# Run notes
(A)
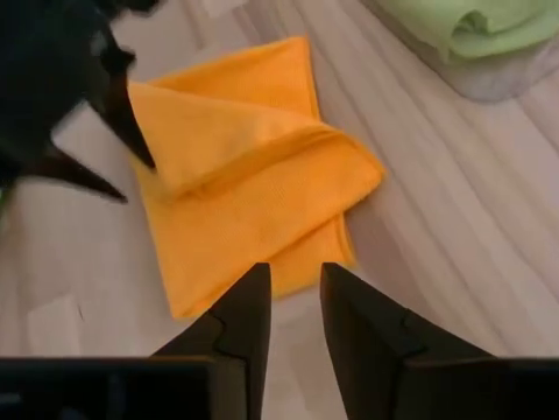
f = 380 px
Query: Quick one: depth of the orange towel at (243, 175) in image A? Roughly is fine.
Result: Looks like 268 mm.
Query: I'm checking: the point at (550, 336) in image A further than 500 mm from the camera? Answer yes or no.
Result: no
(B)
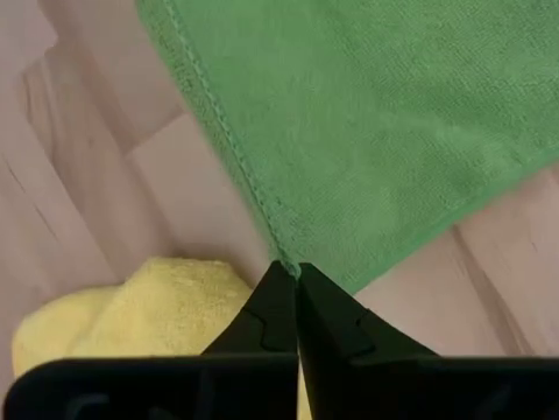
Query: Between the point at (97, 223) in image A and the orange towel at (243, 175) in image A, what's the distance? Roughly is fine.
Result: Looks like 129 mm.
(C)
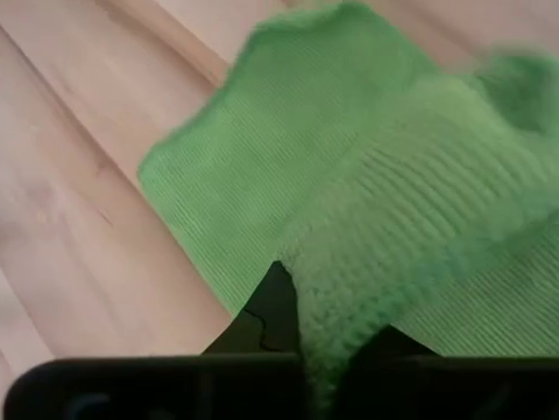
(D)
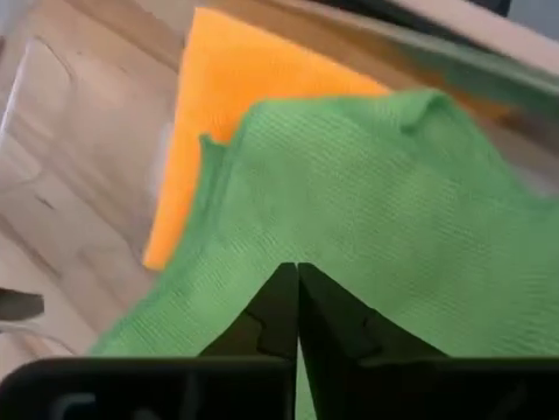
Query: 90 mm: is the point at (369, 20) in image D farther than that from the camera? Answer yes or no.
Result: yes
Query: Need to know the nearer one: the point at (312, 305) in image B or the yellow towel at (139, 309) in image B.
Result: The point at (312, 305) in image B, by the look of it.
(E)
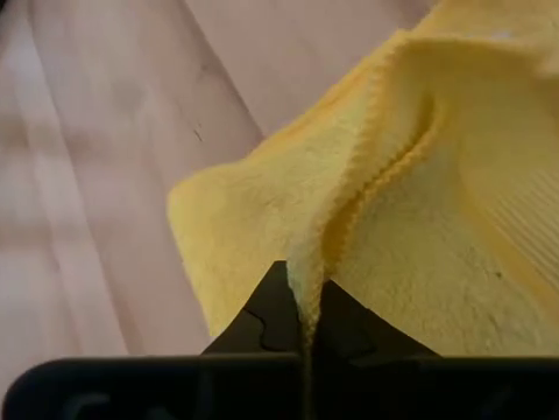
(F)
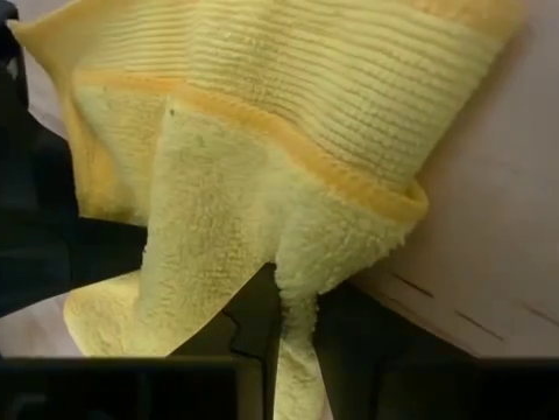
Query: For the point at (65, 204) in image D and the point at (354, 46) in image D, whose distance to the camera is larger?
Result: Probably the point at (65, 204) in image D.
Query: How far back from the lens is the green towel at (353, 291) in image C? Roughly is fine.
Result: The camera is 84 mm from the green towel at (353, 291) in image C.
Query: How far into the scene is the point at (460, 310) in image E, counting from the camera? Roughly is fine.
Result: 116 mm.
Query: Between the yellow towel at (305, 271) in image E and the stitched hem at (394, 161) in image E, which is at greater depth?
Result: The stitched hem is further away.
